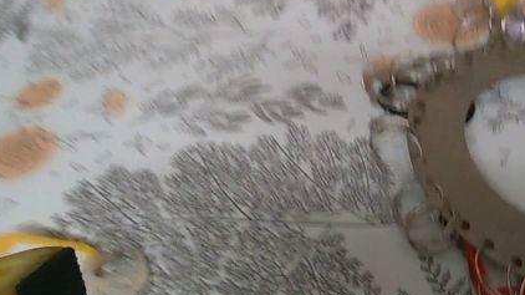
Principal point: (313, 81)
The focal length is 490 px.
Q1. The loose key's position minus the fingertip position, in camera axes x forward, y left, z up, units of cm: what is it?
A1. (10.2, 8.1, -4.6)

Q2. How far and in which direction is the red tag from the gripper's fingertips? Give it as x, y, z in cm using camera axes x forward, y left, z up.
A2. (9.4, -6.4, -3.9)

